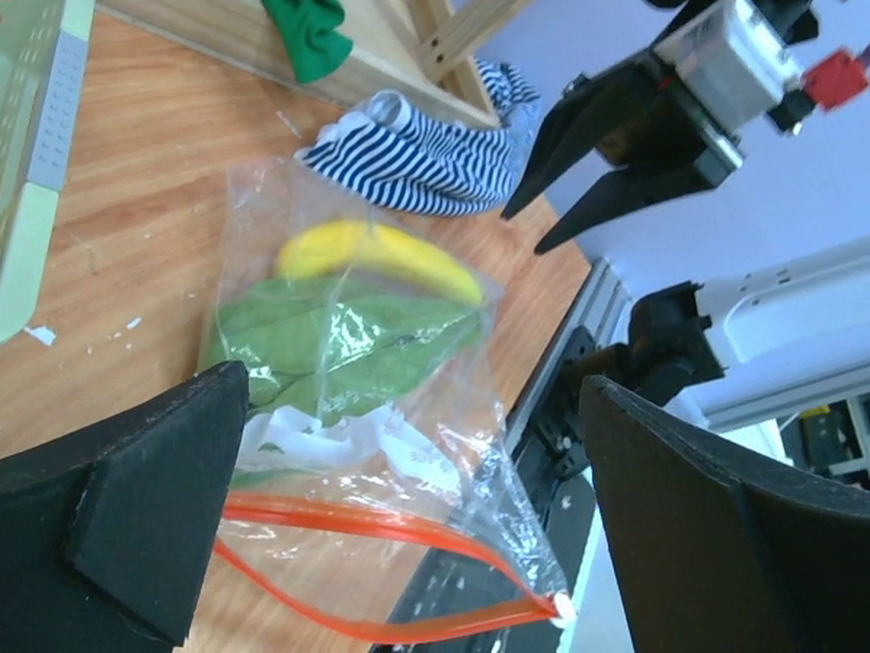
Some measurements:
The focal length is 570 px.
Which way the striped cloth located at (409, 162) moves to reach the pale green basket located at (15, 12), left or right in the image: left.
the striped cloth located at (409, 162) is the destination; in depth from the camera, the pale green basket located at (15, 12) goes farther
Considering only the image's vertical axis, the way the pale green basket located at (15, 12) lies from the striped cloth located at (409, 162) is up.
